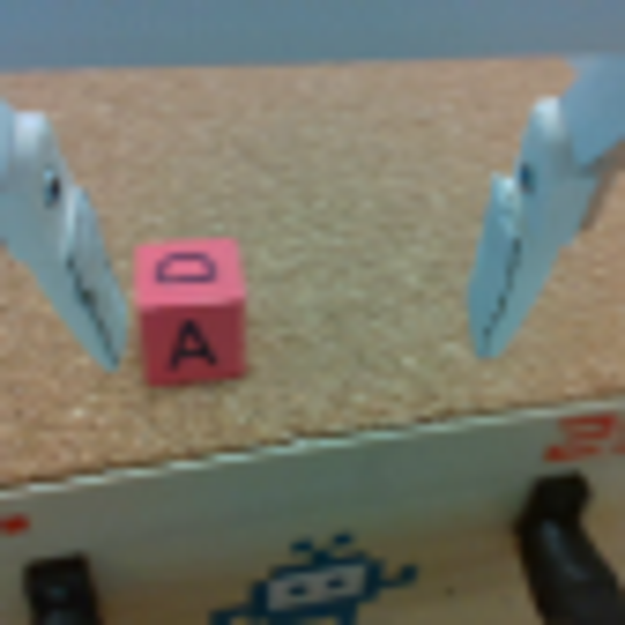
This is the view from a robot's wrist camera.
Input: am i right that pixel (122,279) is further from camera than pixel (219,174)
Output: Nope.
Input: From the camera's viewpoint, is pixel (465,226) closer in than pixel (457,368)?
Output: Nope.
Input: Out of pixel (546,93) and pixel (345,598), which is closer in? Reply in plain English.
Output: Pixel (345,598) sits closer.
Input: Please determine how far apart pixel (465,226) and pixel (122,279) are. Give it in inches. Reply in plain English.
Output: About 6 inches, straight-line.
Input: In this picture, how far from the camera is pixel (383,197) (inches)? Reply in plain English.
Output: Approximately 14 inches.
